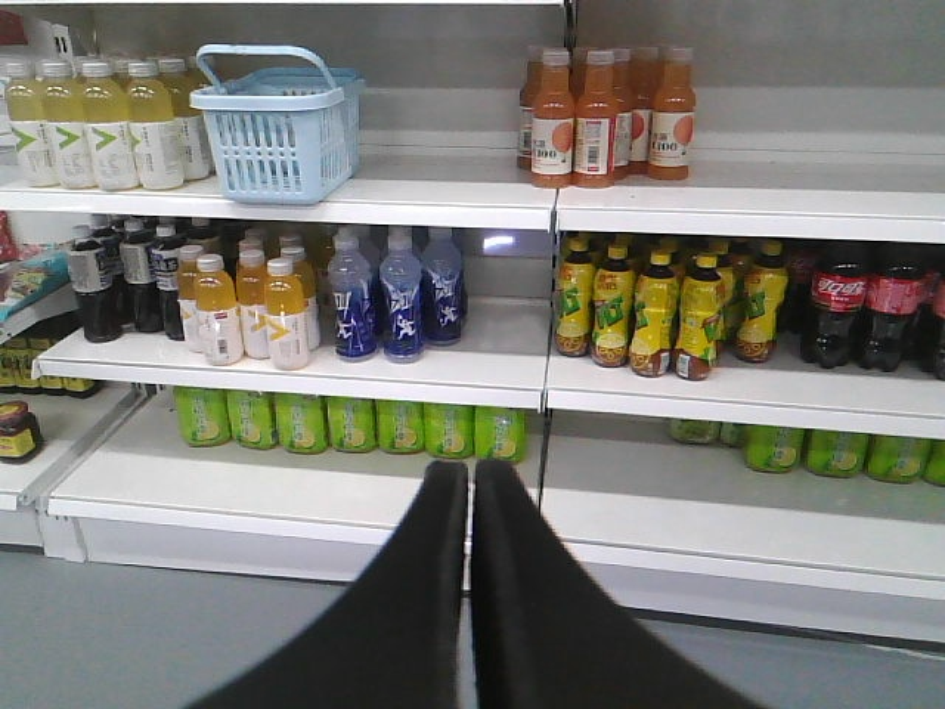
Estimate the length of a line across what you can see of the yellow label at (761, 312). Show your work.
Real span ≈ 12.8 cm
Endpoints: (758, 344), (767, 269)
Apparent span = √((767 - 758)² + (344 - 269)²) = 76 px
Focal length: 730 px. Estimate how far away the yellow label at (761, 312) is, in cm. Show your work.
Depth = focal length · real span / apparent span = 730 · 12.8 / 76 = 122.9 cm
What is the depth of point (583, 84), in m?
1.101
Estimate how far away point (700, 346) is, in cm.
115.0
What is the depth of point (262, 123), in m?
1.002
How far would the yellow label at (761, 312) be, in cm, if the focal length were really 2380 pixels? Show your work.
Depth = focal length · real span / apparent span = 2380 · 12.8 / 76 = 400.8 cm
